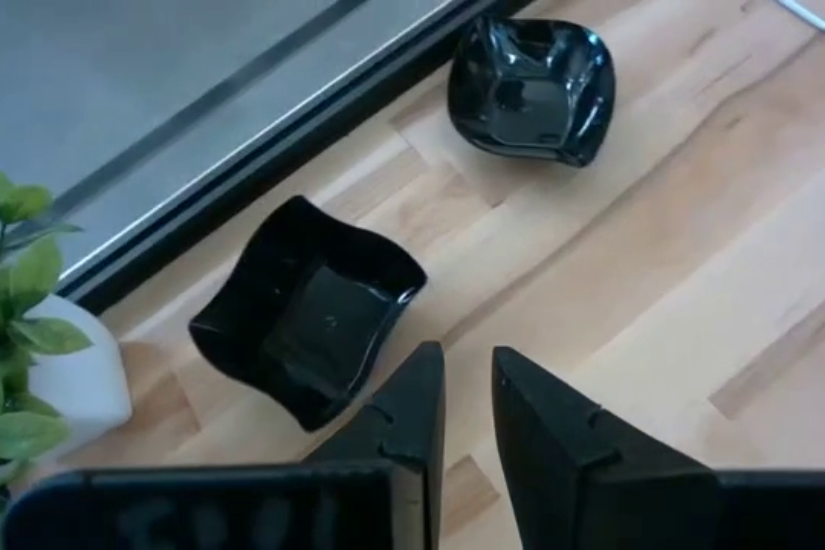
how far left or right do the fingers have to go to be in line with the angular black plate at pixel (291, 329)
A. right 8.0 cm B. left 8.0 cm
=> B.
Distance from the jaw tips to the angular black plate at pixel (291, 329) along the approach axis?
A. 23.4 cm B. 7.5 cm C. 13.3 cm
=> C.
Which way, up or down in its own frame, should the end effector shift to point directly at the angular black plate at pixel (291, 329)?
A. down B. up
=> A.
